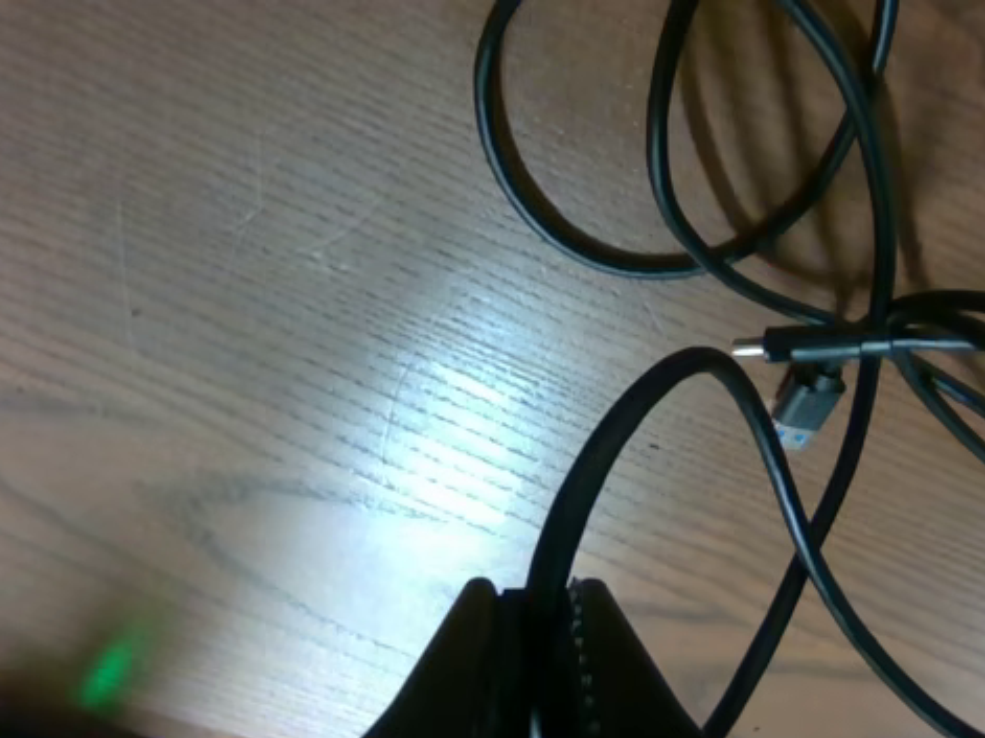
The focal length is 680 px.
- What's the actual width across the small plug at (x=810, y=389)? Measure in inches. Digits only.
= 0.6
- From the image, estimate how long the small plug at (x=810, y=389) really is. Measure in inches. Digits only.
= 1.0
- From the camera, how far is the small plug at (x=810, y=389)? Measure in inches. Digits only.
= 7.6
